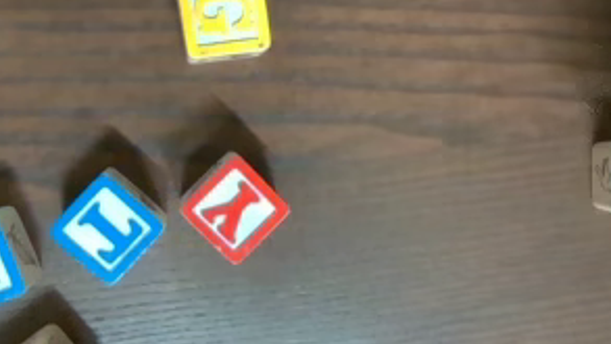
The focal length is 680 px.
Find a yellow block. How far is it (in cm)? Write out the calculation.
Position in the image: (222, 1)
Opposite edges: (181, 19), (265, 6)
Apparent size = √((265 - 181)² + (19 - 6)²) = 85 px
Physical size ≈ 3.0 cm
Distance from the camera = focal length · physical size / apparent size = 680 · 3.0 / 85 = 24.0 cm
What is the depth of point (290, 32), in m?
0.276
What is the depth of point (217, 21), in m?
0.241
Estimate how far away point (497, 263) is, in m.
0.309
